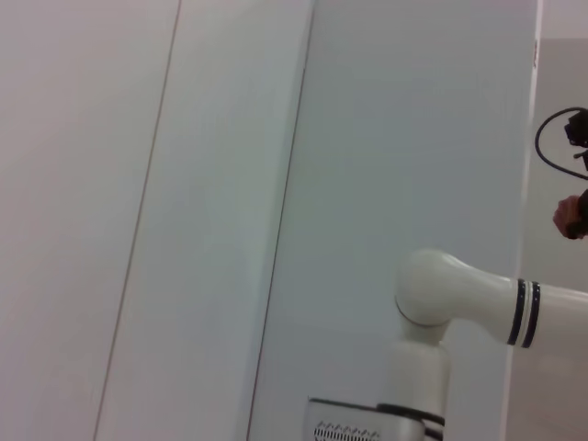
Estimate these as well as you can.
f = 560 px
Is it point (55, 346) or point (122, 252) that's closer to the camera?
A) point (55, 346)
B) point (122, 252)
A
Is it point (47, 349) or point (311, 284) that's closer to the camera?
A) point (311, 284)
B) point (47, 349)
B
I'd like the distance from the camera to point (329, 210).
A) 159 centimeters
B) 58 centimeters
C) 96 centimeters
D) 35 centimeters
C
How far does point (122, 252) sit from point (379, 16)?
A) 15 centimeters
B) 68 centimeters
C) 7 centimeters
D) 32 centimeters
B
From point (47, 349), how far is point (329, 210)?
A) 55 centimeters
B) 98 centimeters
A
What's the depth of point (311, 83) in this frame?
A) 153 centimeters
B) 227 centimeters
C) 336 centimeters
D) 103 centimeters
D
